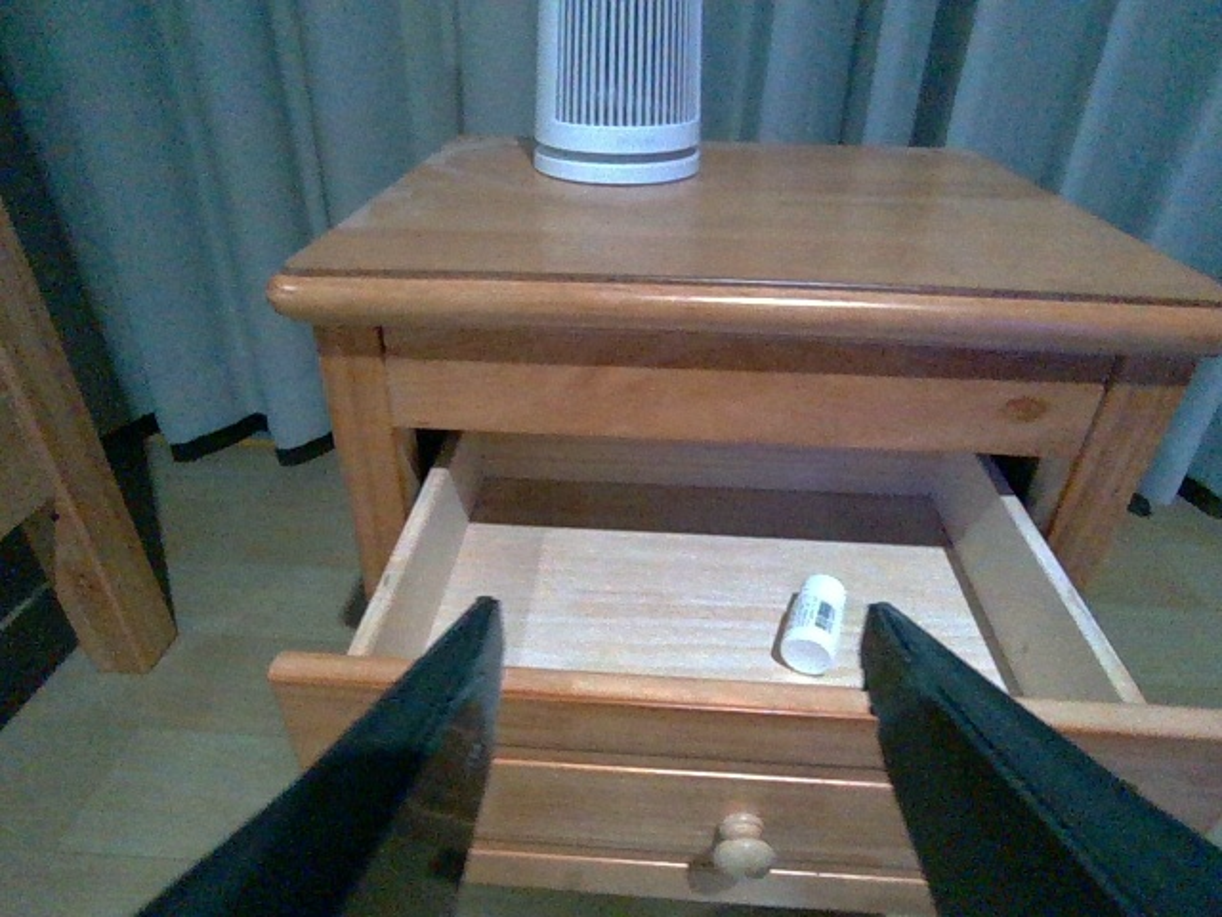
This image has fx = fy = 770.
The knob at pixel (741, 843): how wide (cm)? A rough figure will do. Probably around 2 centimeters.
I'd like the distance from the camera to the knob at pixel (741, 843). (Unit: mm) About 304 millimeters from the camera.
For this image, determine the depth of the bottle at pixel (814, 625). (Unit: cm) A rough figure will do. Around 42 centimeters.
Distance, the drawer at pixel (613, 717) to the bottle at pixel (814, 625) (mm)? I'd say 172 millimeters.
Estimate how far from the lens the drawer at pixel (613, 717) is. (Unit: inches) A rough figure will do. 11 inches.
